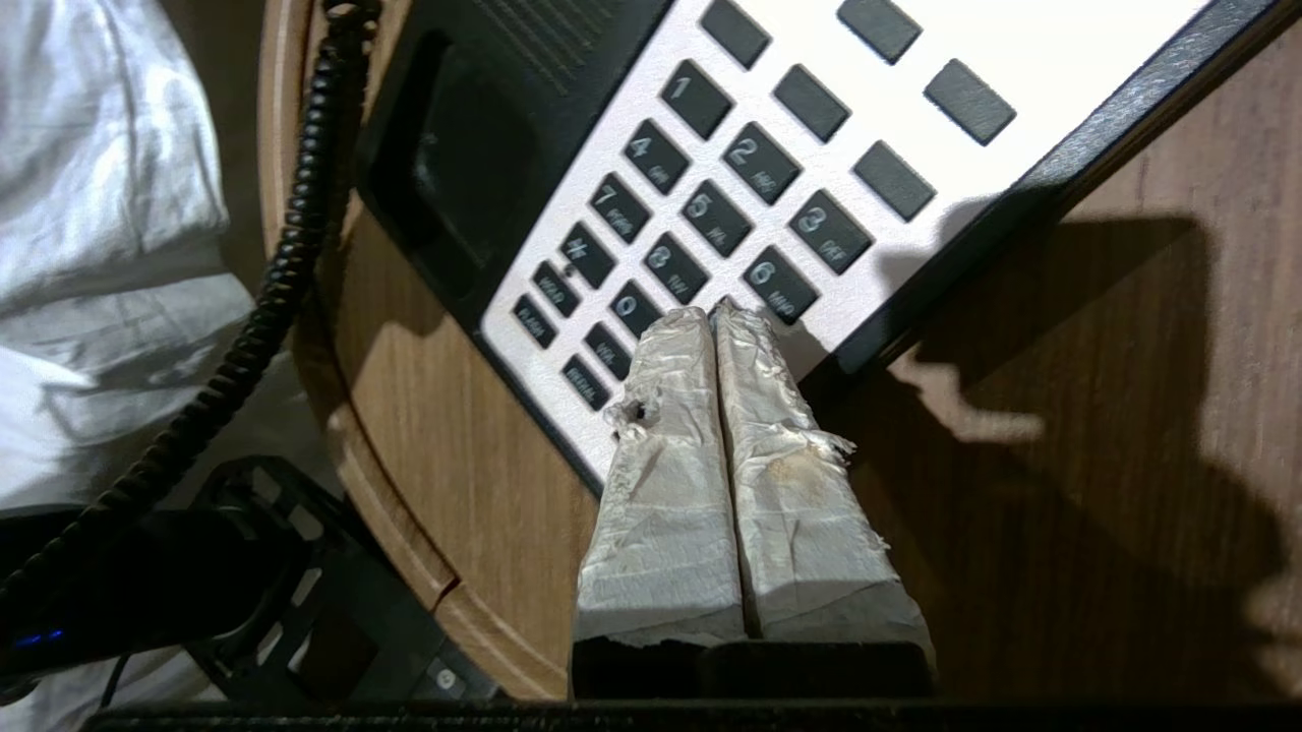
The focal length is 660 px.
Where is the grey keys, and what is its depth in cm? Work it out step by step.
Pixel: (713, 214)
Endpoints: (693, 195), (739, 242)
Size in pixels = √((739 − 693)² + (242 − 195)²) = 66 px
Actual size ≈ 1.5 cm
Depth = focal length × actual size ÷ size in pixels = 660 × 1.5 ÷ 66 = 15.0 cm
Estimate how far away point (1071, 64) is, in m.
0.107
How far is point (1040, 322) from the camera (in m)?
0.159
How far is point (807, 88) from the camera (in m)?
0.131
